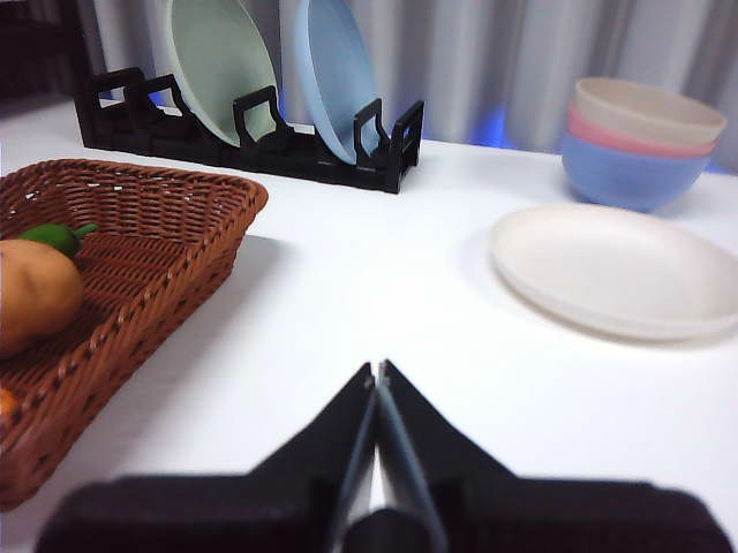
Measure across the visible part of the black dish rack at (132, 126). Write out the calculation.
True size ≈ 41.3 cm
Edge pixels: (76, 108), (419, 149)
Apparent size = sqrt((419 - 76)^2 + (149 - 108)^2) = 345 px
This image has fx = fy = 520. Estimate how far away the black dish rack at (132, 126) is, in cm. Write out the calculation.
Distance from the camera = focal length * true size / apparent size = 520 * 41.3 / 345 = 62.2 cm
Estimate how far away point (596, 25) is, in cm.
66.3
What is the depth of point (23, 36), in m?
0.748
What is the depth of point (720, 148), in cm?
70.0
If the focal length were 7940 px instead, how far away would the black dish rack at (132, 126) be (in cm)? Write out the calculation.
Distance from the camera = focal length * true size / apparent size = 7940 * 41.3 / 345 = 950.5 cm
